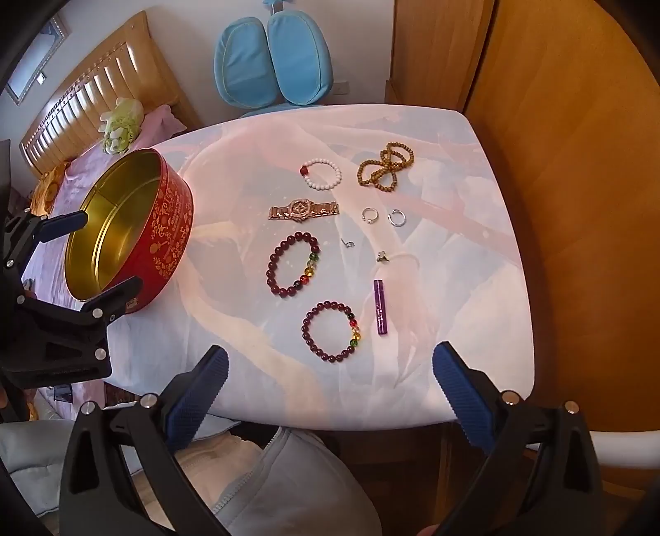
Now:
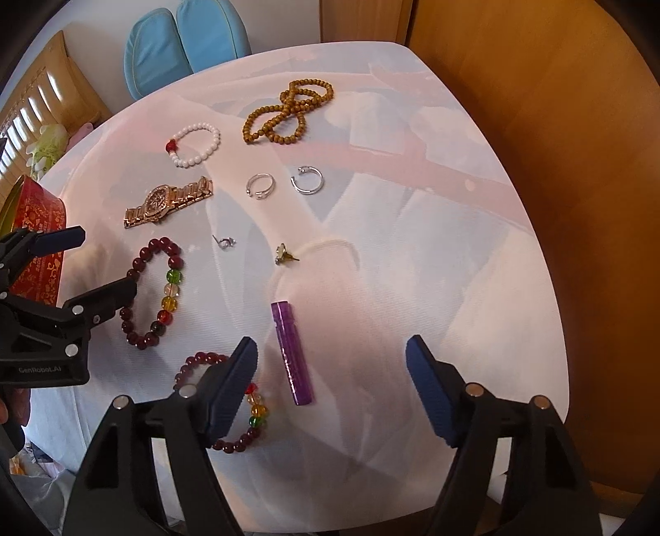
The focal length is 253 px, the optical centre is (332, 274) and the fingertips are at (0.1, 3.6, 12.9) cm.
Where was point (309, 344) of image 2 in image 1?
[388, 304]
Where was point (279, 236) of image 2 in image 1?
[380, 246]
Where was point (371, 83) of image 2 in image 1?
[438, 152]
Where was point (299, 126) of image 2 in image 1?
[393, 181]
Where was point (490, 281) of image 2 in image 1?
[487, 290]
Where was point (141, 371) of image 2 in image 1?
[275, 311]
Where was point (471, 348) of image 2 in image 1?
[471, 323]
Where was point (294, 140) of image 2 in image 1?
[389, 190]
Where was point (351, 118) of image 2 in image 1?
[423, 179]
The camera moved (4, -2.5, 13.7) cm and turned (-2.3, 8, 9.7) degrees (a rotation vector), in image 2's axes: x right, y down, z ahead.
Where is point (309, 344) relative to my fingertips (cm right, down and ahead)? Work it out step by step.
In image 1: (388, 304)
Lens distortion: small
Without the rotation = (388, 304) rotated by (2.3, -8, -9.7) degrees = (355, 287)
Disparity in y = 287 - 344 = -57 px
Pixels from centre = 287 - 274 = 13 px
Depth = (focal length · move down - pixels from centre · move ahead) / disparity = (253 · (-2.5) - 13 · 13.7) / (-57) = (-632.5 - 178.1) / (-57) = -810.6 / (-57) = 14.2 cm
Right of the camera ≈ -1.4 cm
Down from the camera ≈ 4.1 cm
Offset = (right, down, depth) - fingertips = (-1.4, 4.1, 14.2) - (0.1, 3.6, 12.9) = (-1.5, 0.5, 1.3) cm
Between the fingers? maybe
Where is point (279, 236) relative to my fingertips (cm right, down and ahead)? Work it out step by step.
In image 1: (380, 246)
Lens distortion: small
Without the rotation = (380, 246) rotated by (2.3, -8, -9.7) degrees = (338, 232)
Disparity in x = 338 - 279 = 59 px
Pixels from centre = 338 - 332 = 6 px
Depth = (focal length · move right - pixels from centre · move ahead) / disparity = (253 · 4 - 6 · 13.7) / 59 = (1012 - 82.2) / 59 = 929.8 / 59 = 15.8 cm
Right of the camera = (x - centre x) · depth / focal length = (279 - 332) · 15.8 / 253 = -3.3 cm
Down from the camera = (y - centre y) · depth / focal length = (236 - 274) · 15.8 / 253 = -2.4 cm
Offset = (right, down, depth) - fingertips = (-3.3, -2.4, 15.8) - (0.1, 3.6, 12.9) = (-3.4, -6.0, 2.9) cm
Between the fingers? no
